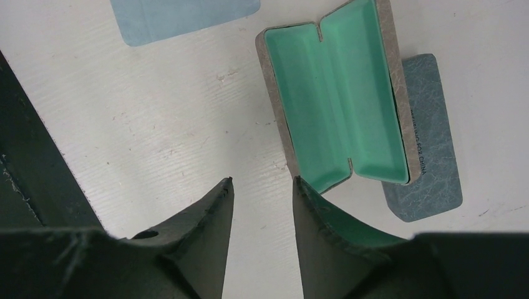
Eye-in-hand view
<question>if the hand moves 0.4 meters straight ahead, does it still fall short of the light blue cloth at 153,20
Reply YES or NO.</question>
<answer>NO.</answer>
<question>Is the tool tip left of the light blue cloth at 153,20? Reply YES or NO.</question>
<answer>NO.</answer>
